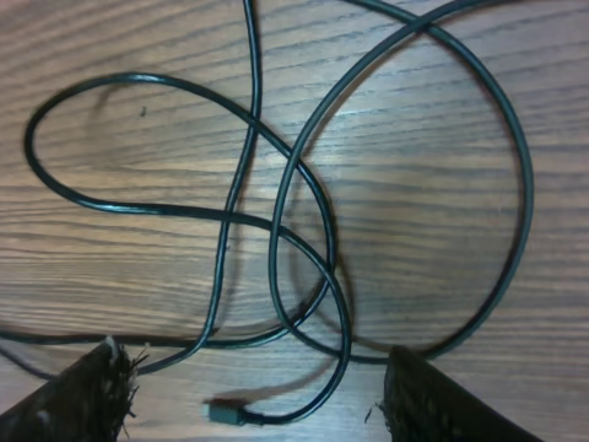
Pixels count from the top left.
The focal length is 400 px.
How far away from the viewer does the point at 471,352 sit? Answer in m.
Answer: 0.208 m
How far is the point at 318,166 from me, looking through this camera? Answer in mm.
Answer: 204 mm
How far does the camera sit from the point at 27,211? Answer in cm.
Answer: 23.8 cm
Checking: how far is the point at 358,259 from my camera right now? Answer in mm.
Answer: 209 mm
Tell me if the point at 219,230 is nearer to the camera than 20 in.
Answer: yes
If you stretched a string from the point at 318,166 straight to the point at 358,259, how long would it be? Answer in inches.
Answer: 2.1 in
